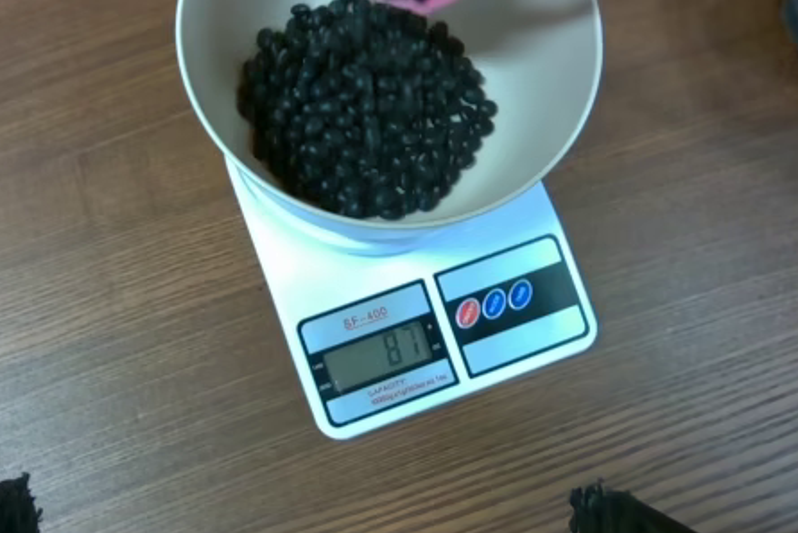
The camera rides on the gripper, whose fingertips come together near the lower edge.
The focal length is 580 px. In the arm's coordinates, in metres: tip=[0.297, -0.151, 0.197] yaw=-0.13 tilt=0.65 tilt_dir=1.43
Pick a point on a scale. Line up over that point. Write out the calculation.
Scale: pixel (420, 323)
Going straight down, the gripper lands at: (317, 455)
Error right in the picture ≈ 0.051 m
Error up in the picture ≈ 0.065 m
Picture right, in the arm's axes = (cos(yaw), sin(yaw)) = (cos(-0.13), sin(-0.13)) = (0.992, -0.130)
Picture up, in the arm's axes = (-sin(yaw), cos(yaw)) = (0.130, 0.992)
Move = error right * picture right + error up * picture up = 0.051 * (0.992, -0.130) + 0.065 * (0.130, 0.992) = (0.059, 0.058) m
Target = tip + move = (0.297, -0.151) + (0.059, 0.058) = (0.356, -0.093) m
Length of the move = sqrt(0.059^2 + 0.058^2) = 0.083 m
Lined up already (within 0.02 m)? 0.083 >= 0.02, so no
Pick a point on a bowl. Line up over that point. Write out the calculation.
Bowl: pixel (528, 27)
Going straight down, the gripper lands at: (317, 455)
Error right in the picture ≈ 0.096 m
Error up in the picture ≈ 0.194 m
Picture right, in the arm's axes = (cos(yaw), sin(yaw)) = (cos(-0.13), sin(-0.13)) = (0.992, -0.130)
Picture up, in the arm's axes = (-sin(yaw), cos(yaw)) = (0.130, 0.992)
Move = error right * picture right + error up * picture up = 0.096 * (0.992, -0.130) + 0.194 * (0.130, 0.992) = (0.120, 0.180) m
Target = tip + move = (0.297, -0.151) + (0.120, 0.180) = (0.417, 0.029) m
Length of the move = sqrt(0.120^2 + 0.180^2) = 0.216 m
Lined up already (within 0.02 m)? 0.216 >= 0.02, so no
